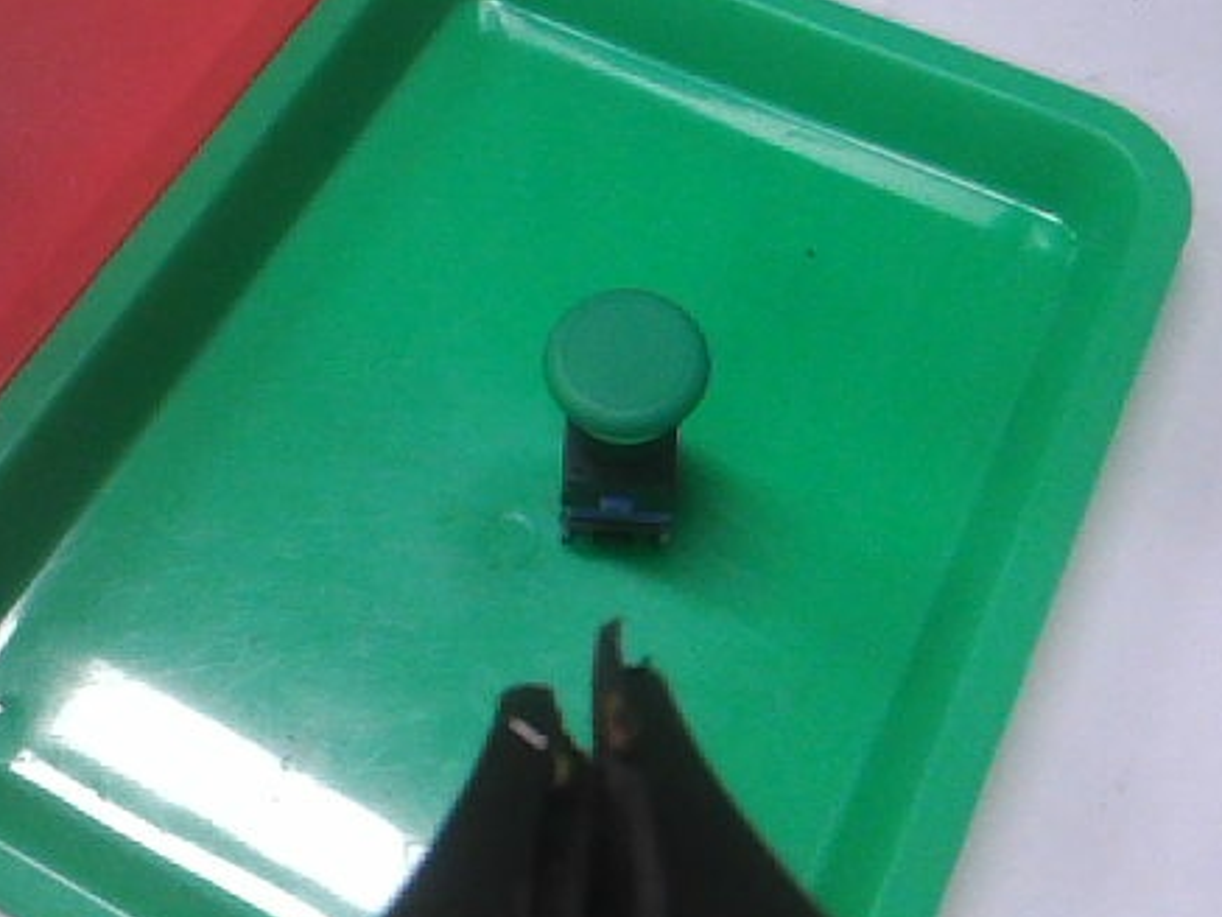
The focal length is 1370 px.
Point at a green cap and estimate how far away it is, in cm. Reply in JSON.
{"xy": [630, 362], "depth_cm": 31.1}
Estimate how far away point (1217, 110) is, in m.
0.443
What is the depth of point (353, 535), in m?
0.372
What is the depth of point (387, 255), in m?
0.415
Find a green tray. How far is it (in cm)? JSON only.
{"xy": [169, 666], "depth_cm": 35.4}
